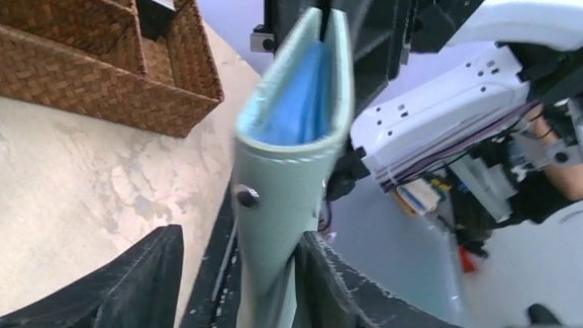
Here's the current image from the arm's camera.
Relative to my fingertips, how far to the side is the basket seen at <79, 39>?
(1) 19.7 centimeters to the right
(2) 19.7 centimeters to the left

2

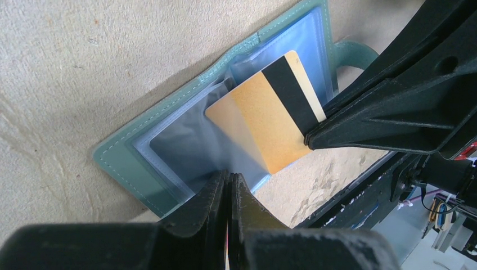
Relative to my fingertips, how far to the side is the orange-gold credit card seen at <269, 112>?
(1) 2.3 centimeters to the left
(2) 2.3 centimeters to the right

2

